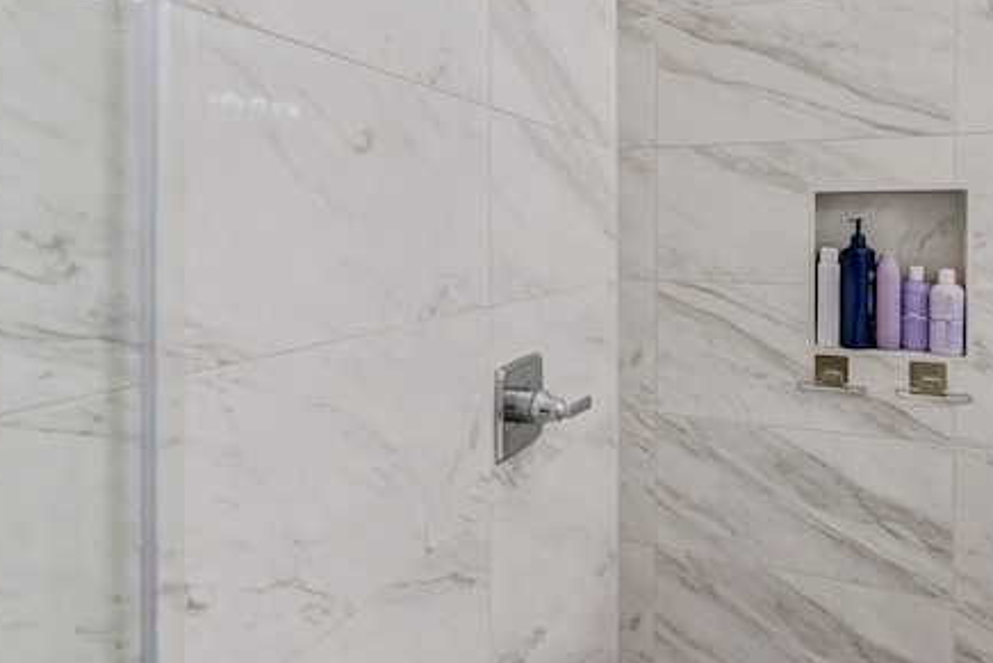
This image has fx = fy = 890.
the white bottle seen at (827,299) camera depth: 68.9 in
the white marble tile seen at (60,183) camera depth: 27.0 in
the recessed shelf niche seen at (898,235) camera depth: 68.9 in
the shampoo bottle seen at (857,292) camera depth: 68.1 in
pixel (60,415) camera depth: 26.9 in
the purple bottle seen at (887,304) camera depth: 67.5 in
